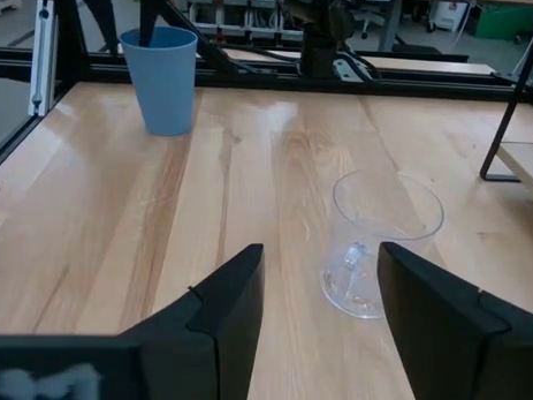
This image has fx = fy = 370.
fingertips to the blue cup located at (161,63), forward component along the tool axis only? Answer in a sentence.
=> The axial distance from the jaws to the blue cup located at (161,63) is 12.0 in.
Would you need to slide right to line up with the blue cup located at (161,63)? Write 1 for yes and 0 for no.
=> 0
